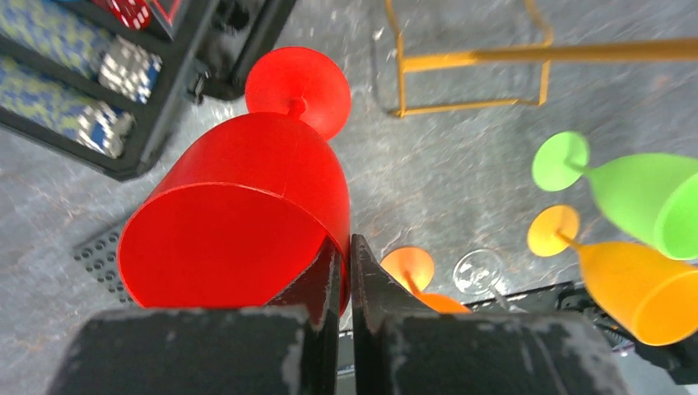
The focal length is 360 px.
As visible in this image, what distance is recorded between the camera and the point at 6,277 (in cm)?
37.0

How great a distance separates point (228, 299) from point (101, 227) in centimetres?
30.0

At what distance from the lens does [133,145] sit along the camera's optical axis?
0.293 metres

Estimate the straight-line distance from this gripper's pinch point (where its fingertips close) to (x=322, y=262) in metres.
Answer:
0.040

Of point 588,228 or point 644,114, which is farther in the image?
point 588,228

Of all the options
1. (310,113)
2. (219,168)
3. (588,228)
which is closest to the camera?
(219,168)

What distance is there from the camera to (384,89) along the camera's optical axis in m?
0.370

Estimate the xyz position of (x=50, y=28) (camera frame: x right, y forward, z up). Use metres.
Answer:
(-0.213, 0.246, 0.119)

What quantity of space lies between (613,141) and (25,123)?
0.604m

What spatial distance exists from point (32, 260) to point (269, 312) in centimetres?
47.3

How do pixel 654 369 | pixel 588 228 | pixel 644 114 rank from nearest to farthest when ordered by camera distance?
pixel 644 114
pixel 588 228
pixel 654 369

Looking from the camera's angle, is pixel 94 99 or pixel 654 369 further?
pixel 654 369

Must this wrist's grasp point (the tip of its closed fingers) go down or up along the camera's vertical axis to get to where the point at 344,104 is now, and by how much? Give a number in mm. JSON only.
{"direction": "up", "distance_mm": 85}

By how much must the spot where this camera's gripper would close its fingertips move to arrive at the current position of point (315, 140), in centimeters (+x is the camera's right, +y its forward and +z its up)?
(-1.4, -0.3, 4.3)

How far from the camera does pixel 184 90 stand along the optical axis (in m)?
0.287

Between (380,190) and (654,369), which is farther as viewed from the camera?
(654,369)

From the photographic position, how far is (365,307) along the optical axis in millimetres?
76

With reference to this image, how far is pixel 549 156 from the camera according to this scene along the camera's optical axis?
0.429 m

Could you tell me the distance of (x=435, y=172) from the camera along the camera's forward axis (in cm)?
41.3

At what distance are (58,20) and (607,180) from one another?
18.59 inches

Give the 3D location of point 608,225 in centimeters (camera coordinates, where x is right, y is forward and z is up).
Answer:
(35.0, 48.6, -3.8)

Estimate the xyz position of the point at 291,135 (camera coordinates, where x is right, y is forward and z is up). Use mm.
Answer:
(-24, 138, 25)

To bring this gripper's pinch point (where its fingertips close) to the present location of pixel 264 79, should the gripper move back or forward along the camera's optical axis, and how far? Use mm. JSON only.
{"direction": "forward", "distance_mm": 92}

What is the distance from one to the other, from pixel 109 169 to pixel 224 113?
0.111m

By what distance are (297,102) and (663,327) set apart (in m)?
0.392

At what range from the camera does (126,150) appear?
294mm

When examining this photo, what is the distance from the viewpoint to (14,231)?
355mm
